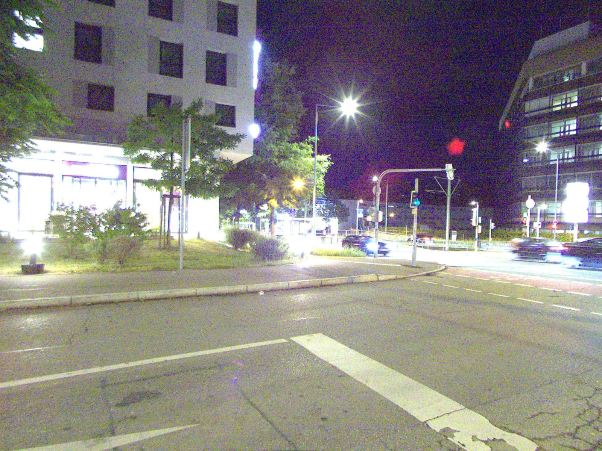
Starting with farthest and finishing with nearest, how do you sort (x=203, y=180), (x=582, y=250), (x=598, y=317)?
1. (x=582, y=250)
2. (x=203, y=180)
3. (x=598, y=317)

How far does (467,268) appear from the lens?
46.1 feet

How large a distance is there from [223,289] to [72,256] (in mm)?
5632

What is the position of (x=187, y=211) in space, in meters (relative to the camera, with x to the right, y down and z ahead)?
(-6.43, -0.76, 20.79)

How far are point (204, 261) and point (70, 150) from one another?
40.7ft

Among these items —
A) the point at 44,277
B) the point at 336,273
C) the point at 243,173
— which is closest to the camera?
the point at 44,277

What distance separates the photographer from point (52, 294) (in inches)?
241

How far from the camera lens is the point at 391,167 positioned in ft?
74.7

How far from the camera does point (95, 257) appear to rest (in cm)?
960

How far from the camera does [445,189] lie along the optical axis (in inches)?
1524

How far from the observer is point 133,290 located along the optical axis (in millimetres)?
6738

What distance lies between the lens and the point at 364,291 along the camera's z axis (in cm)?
827

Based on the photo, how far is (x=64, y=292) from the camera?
20.7ft

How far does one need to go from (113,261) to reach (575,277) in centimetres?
1407

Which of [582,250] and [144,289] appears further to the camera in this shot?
[582,250]

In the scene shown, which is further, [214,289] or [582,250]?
[582,250]

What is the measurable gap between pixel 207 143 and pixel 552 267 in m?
15.3

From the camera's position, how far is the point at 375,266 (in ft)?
41.7

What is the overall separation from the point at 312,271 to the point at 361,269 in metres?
1.87

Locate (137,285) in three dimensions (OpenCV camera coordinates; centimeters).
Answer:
(-318, 113, 715)

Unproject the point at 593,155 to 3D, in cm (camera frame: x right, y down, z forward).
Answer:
(4006, -916, 5142)

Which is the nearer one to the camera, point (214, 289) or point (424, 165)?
point (214, 289)

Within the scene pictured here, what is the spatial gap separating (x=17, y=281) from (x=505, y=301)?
31.4ft
